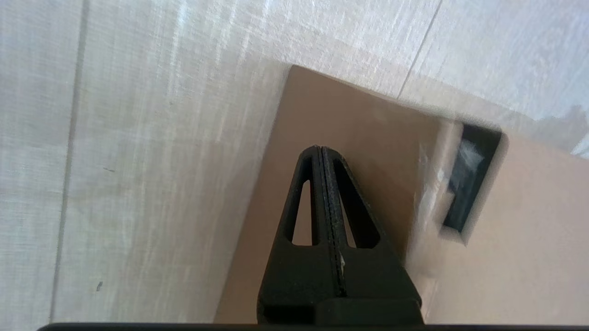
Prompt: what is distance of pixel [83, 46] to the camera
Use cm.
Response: It's 14.5 cm away.

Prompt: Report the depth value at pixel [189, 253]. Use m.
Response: The camera is 0.218 m from pixel [189, 253].

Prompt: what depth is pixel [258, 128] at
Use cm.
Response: 19.6 cm from the camera.

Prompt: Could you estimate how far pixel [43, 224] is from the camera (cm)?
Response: Somewhere near 17.3 cm.

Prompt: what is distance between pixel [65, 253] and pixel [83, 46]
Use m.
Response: About 0.126 m, straight-line.

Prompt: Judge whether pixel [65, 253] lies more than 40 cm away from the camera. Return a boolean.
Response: False

